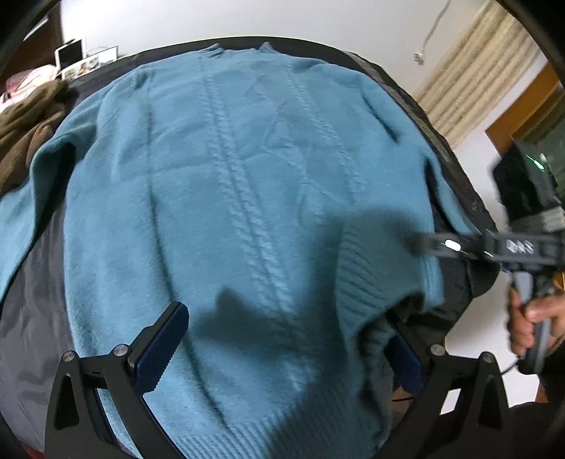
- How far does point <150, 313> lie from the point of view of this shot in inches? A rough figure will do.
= 5
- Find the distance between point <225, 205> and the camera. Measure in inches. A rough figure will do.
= 7
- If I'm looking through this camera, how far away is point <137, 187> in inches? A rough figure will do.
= 6
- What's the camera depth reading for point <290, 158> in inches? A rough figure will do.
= 8
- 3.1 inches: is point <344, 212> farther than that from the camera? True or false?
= True.
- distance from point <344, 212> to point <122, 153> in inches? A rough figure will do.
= 9
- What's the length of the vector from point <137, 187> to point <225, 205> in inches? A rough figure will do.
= 3
